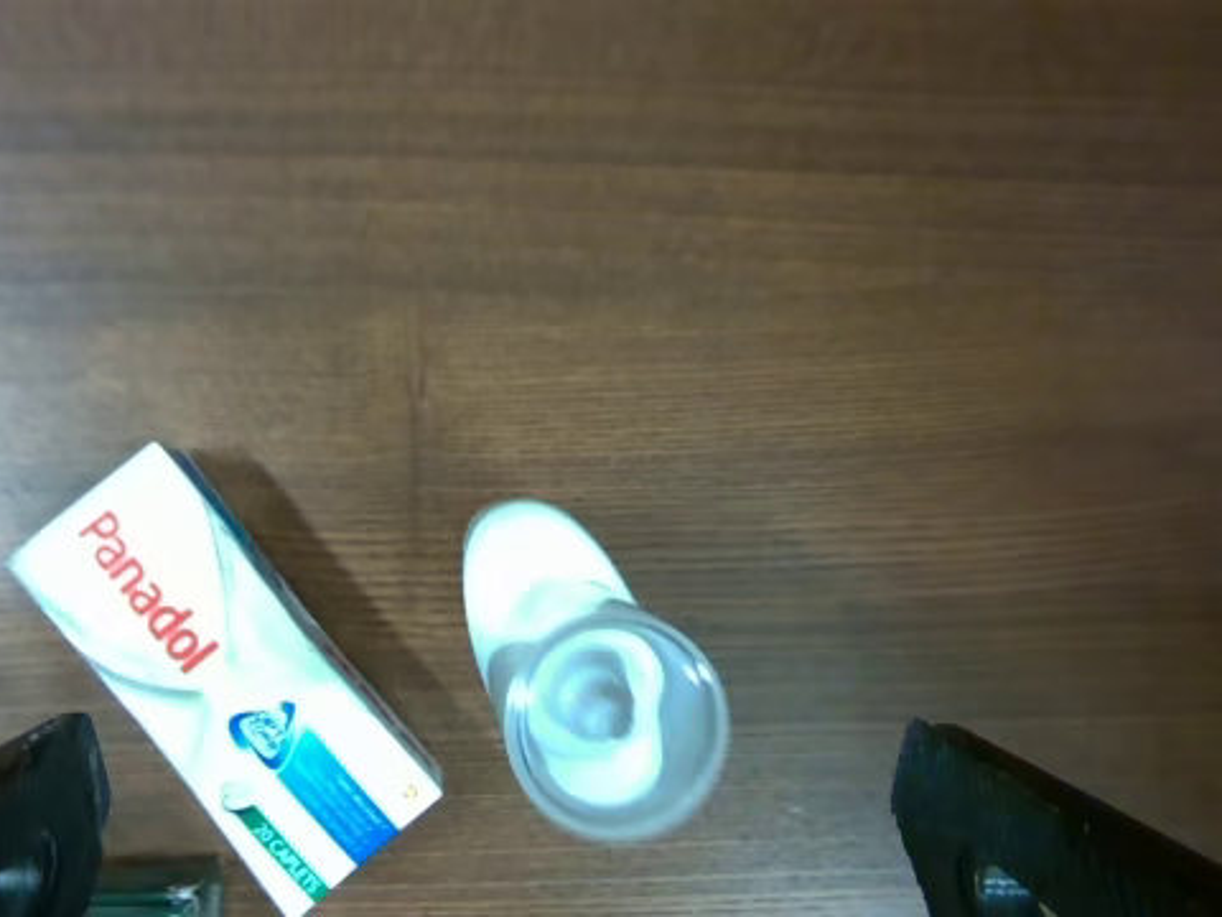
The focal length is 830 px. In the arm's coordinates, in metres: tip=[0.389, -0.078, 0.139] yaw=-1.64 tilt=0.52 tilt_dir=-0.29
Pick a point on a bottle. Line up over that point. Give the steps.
Bottle: pixel (591, 701)
Where the gripper would land: (509, 733)
Gap right in the image ≈ 0.011 m
Gap up in the image ≈ 0.004 m
Image right, in the arm's axes = (cos(yaw), sin(yaw)) = (cos(-1.64), sin(-1.64)) = (-0.069, -0.998)
Image up, in the arm's axes = (-sin(yaw), cos(yaw)) = (0.998, -0.069)
Move = gap right × image right + gap up × image up = 0.011 × (-0.069, -0.998) + 0.004 × (0.998, -0.069) = (0.003, -0.011) m
Goal = tip + move = (0.389, -0.078) + (0.003, -0.011) = (0.392, -0.089) m
Distance to move = √(0.003² + (-0.011)²) = 0.011 m
Lined up to begin with (within 0.02 m)? 0.011 < 0.02, so yes
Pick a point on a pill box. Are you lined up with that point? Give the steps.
Pill box: pixel (212, 676)
Where the gripper would land: (509, 733)
Gap right in the image ≈ -0.064 m
Gap up in the image ≈ -0.011 m (measured parallel to the ground, though from here the point appears above the landing spot)
Image right, in the arm's axes = (cos(yaw), sin(yaw)) = (cos(-1.64), sin(-1.64)) = (-0.069, -0.998)
Image up, in the arm's axes = (-sin(yaw), cos(yaw)) = (0.998, -0.069)
Move = gap right × image right + gap up × image up = -0.064 × (-0.069, -0.998) + (-0.011) × (0.998, -0.069) = (-0.007, 0.065) m
Goal = tip + move = (0.389, -0.078) + (-0.007, 0.065) = (0.382, -0.013) m
Distance to move = √((-0.007)² + 0.065²) = 0.065 m
Lined up (within 0.02 m)? 0.065 ≥ 0.02, so no
